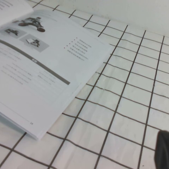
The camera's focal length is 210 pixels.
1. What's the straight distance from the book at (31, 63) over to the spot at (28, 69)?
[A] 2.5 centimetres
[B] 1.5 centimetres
B
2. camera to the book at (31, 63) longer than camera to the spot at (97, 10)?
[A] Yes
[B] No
B
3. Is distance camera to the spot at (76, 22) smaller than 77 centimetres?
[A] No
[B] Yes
B
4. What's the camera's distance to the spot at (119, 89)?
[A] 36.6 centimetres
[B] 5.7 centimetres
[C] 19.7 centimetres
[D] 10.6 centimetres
A
